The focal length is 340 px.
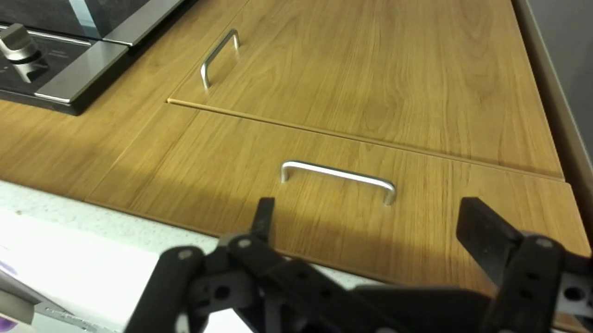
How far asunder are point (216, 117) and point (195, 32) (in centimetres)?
21.4

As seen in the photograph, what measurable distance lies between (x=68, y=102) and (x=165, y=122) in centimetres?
11.2

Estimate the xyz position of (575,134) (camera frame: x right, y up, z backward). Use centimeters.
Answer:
(30.7, 3.7, -37.8)

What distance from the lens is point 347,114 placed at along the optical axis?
412 mm

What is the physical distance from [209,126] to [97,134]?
0.403 ft

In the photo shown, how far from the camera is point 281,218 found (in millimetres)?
310

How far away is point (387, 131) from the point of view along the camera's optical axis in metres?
0.393

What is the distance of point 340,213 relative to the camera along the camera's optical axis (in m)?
0.315

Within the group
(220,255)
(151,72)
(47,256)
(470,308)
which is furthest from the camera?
(151,72)

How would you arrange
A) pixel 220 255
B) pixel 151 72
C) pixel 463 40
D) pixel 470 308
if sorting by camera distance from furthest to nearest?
pixel 463 40, pixel 151 72, pixel 220 255, pixel 470 308

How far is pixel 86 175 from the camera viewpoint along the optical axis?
0.340 m

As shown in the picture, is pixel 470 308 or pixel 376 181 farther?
pixel 376 181

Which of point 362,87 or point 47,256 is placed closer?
point 47,256

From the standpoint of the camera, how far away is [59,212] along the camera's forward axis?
294mm

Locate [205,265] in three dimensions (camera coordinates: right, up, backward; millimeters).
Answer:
(-30, -32, -111)

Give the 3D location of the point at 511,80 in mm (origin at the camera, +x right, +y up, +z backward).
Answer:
(292, 120, -466)

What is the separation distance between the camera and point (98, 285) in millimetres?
379

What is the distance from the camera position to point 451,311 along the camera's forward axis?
0.087 meters

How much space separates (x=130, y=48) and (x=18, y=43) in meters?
0.127

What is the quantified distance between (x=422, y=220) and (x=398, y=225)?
24 millimetres

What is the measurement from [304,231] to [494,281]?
18.3 cm

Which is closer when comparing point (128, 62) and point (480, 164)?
point (480, 164)

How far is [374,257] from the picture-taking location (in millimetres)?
286
